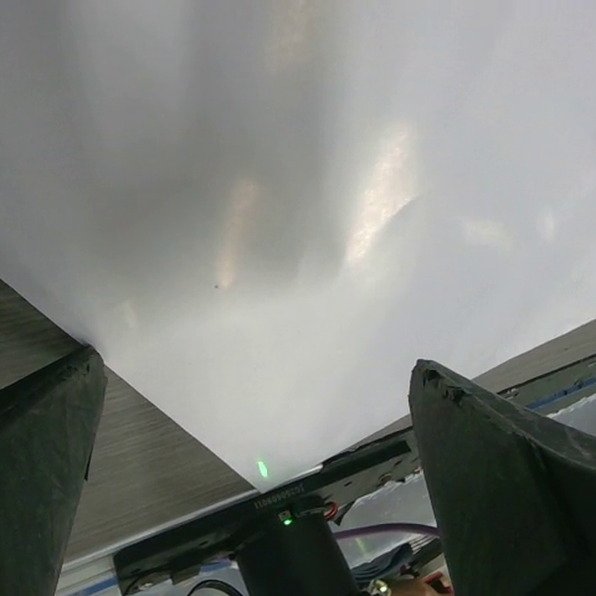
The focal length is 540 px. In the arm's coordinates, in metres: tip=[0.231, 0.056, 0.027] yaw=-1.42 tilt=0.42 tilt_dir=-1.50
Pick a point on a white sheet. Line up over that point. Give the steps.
White sheet: pixel (303, 193)
Going straight down, the gripper lands at: (227, 311)
Gap right in the image: about 0.022 m
Gap up in the image: about 0.039 m
Image right, in the arm's axes = (cos(yaw), sin(yaw)) = (cos(-1.42), sin(-1.42)) = (0.150, -0.989)
Image up, in the arm's axes = (-sin(yaw), cos(yaw)) = (0.989, 0.150)
Move = gap right * image right + gap up * image up = 0.022 * (0.150, -0.989) + 0.039 * (0.989, 0.150) = (0.042, -0.016) m
Target = tip + move = (0.231, 0.056) + (0.042, -0.016) = (0.273, 0.040) m
Distance to move = sqrt(0.042^2 + (-0.016)^2) = 0.045 m
Lined up to begin with (within 0.02 m)? 0.045 >= 0.02, so no
